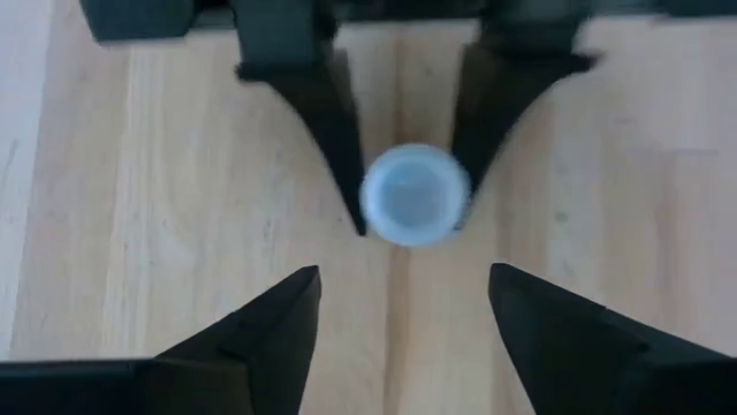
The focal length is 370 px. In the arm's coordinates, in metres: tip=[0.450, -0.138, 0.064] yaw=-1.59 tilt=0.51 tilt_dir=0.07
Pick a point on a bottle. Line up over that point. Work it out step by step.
Bottle: pixel (416, 193)
Going straight down, the gripper lands at: (401, 274)
Offset right in the image ≈ 0.003 m
Offset up in the image ≈ 0.026 m
Image right, in the arm's axes = (cos(yaw), sin(yaw)) = (cos(-1.59), sin(-1.59)) = (-0.019, -1.000)
Image up, in the arm's axes = (-sin(yaw), cos(yaw)) = (1.000, -0.019)
Move = offset right × image right + offset up × image up = 0.003 × (-0.019, -1.000) + 0.026 × (1.000, -0.019) = (0.026, -0.003) m
New position = tip + move = (0.450, -0.138) + (0.026, -0.003) = (0.476, -0.141) m
Distance to move = √(0.026² + (-0.003)²) = 0.026 m
Lined up before moving (within 0.02 m)? 0.026 ≥ 0.02, so no
